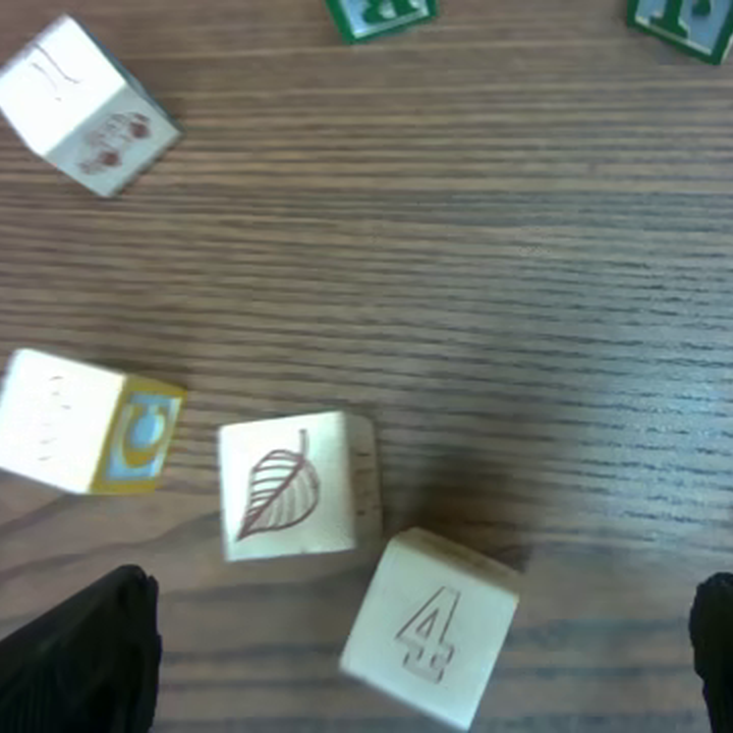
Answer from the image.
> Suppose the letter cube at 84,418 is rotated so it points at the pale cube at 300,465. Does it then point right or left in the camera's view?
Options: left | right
right
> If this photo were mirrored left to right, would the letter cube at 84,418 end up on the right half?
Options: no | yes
yes
